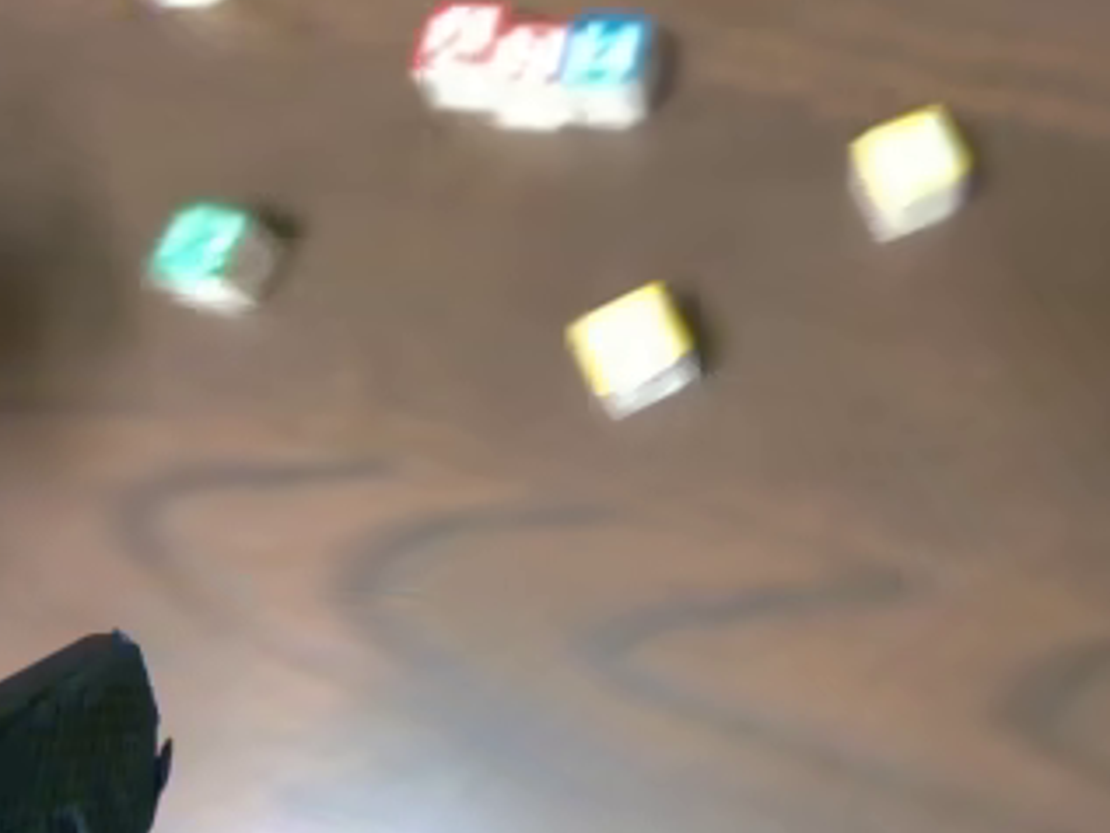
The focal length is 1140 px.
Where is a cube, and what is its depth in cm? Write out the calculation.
Position in the image: (905, 155)
Edge pixels: (890, 120), (931, 221)
Size in the image = √((931 − 890)² + (221 − 120)²) = 109 px
Actual size ≈ 4.0 cm
Depth = focal length × actual size / size in the image = 1140 × 4.0 / 109 = 41.8 cm
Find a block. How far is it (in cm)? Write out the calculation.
Position in the image: (635, 348)
Edge pixels: (584, 376), (684, 326)
Size in the image = √((684 − 584)² + (376 − 326)²) = 112 px
Actual size ≈ 3.9 cm
Depth = focal length × actual size / size in the image = 1140 × 3.9 / 112 = 39.7 cm
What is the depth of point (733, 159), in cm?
45.8
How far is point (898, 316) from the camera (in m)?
0.421
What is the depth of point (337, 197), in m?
0.476
